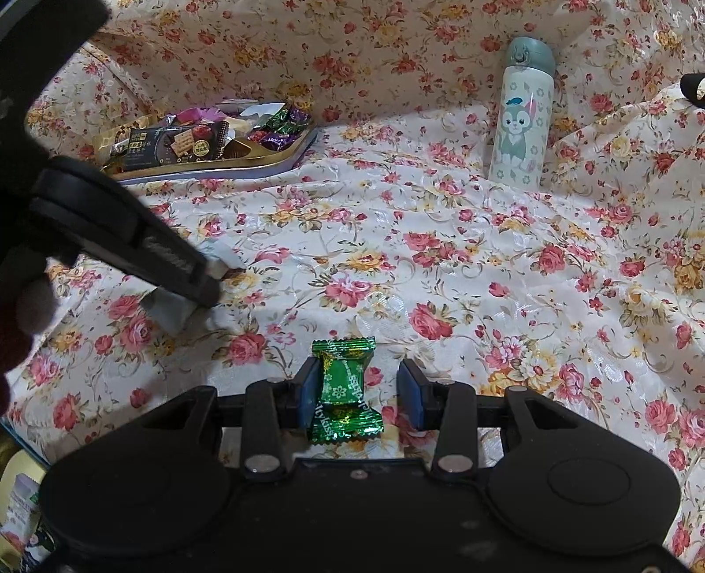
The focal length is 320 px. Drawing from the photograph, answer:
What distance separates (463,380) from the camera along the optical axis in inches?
6.49

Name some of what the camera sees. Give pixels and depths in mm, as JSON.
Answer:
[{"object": "floral cloth", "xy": [441, 273], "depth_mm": 226}, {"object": "green candy", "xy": [346, 388], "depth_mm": 131}]

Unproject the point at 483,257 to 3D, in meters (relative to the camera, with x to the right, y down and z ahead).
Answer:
(0.094, -0.024, 0.242)

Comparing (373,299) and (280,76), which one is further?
(280,76)

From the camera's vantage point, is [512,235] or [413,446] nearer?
[413,446]

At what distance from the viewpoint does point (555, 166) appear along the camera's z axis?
338 mm

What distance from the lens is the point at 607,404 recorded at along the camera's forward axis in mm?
148

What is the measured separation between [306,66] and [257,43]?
7.8 centimetres

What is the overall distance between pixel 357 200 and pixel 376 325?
0.481 ft

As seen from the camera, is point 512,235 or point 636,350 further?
point 512,235

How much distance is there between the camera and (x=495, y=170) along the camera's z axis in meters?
0.35

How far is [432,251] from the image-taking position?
0.25m

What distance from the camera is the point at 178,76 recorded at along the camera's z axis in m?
0.39

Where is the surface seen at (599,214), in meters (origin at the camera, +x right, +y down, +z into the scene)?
(0.259, -0.081, 0.283)

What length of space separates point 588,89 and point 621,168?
0.12m

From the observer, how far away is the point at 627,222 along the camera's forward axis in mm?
253

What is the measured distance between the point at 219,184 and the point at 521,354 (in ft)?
1.00

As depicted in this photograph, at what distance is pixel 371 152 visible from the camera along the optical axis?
39.1cm
